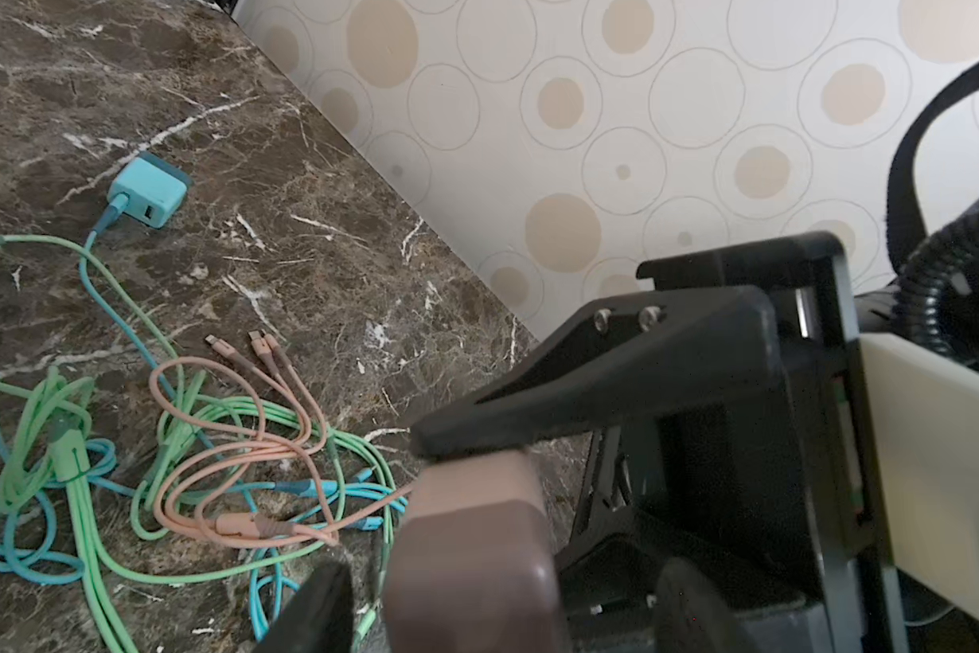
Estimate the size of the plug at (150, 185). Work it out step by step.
True span: about 4.8 cm
Edges: (132, 217), (165, 161)
Span in pixels = sqrt((165 - 132)^2 + (217 - 161)^2) = 65 px
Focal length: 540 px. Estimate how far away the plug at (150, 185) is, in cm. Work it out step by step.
Depth = focal length * true span / span in pixels = 540 * 4.8 / 65 = 39.9 cm
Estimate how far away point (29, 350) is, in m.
0.313
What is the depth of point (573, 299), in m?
0.754
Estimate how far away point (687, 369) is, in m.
0.113
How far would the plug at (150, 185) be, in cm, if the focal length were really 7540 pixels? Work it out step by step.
Depth = focal length * true span / span in pixels = 7540 * 4.8 / 65 = 556.8 cm
